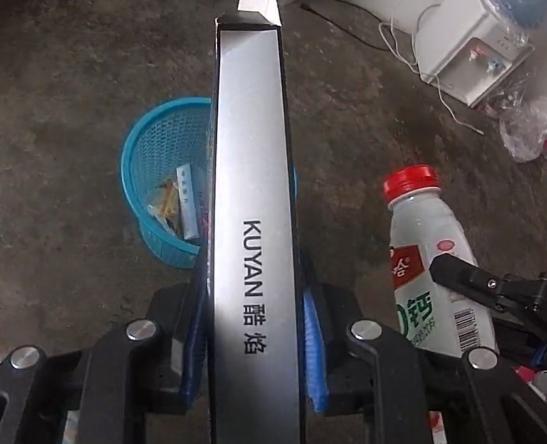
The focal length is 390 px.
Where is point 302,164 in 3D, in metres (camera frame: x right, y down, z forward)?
(0.064, -0.128, 0.858)

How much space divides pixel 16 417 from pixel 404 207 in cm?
24.1

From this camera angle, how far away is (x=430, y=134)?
43.47 inches

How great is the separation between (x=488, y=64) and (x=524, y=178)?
47.4 cm

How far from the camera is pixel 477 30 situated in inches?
38.26

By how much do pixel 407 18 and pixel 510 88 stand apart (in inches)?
19.05

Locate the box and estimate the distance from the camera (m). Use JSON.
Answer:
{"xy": [251, 205], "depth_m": 0.105}

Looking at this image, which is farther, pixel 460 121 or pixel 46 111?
pixel 460 121

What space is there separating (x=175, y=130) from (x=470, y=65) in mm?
1057

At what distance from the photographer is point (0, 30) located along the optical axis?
0.68 m

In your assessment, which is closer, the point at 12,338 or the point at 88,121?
the point at 12,338

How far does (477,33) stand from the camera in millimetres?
980

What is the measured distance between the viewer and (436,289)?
210 mm

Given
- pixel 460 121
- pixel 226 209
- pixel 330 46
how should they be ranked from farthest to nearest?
pixel 460 121 → pixel 330 46 → pixel 226 209

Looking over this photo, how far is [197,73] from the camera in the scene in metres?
0.85

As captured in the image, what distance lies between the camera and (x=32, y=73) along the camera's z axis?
0.68 m

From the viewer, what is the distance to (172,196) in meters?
0.64

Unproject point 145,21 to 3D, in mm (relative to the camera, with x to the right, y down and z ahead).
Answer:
(-329, -509, 854)
